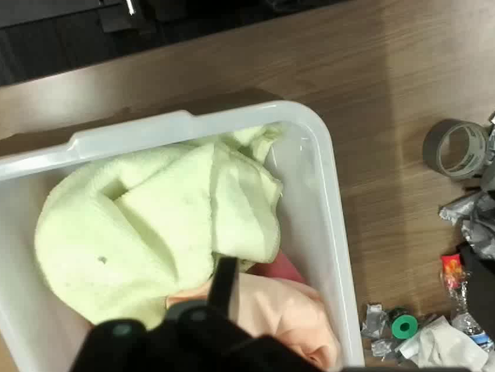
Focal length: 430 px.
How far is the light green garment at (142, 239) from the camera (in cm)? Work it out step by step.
Actual size ≈ 20.4 cm
Edge pixels: (37, 261), (276, 212)
Size in pixels = sqrt((276 - 37)^2 + (261 - 212)^2) = 244 px
Depth = focal length * actual size / size in pixels = 430 * 20.4 / 244 = 36.0 cm
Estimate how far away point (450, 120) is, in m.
0.677
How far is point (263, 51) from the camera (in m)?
0.616
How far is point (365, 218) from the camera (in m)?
0.722
